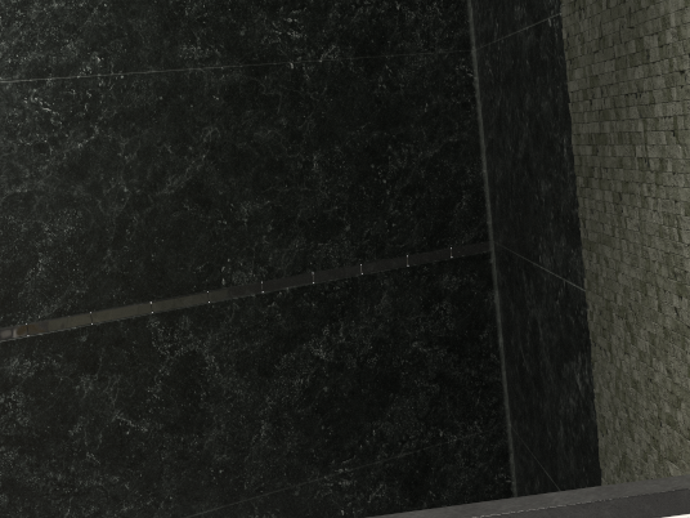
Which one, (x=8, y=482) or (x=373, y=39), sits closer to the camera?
(x=8, y=482)

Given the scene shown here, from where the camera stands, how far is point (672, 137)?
5.29 ft

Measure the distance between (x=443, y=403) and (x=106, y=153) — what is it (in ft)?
3.89

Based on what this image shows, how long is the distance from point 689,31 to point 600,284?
0.71 m

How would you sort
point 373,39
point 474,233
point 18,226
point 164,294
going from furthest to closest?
1. point 474,233
2. point 373,39
3. point 164,294
4. point 18,226

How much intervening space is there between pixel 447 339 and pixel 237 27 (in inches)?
41.2

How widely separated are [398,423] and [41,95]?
50.7 inches

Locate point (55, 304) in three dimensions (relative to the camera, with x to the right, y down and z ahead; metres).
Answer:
(-0.67, 0.11, 2.65)

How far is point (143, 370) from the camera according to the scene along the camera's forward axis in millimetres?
2758

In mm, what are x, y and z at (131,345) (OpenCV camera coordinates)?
(-511, 209, 2742)

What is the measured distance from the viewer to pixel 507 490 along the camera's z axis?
333cm

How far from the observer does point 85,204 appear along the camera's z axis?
2669mm

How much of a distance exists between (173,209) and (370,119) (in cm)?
61

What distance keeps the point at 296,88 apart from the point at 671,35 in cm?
148

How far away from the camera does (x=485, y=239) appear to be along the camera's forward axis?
3244mm

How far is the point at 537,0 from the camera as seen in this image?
2.36 meters

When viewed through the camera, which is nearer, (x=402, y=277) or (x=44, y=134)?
(x=44, y=134)

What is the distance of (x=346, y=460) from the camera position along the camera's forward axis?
3.05 m

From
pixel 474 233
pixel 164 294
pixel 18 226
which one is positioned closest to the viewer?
pixel 18 226

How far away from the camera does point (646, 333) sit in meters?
1.84

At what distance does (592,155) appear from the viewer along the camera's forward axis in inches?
80.6

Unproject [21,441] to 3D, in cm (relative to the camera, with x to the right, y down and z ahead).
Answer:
(-74, 42, 262)

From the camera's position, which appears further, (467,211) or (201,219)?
(467,211)
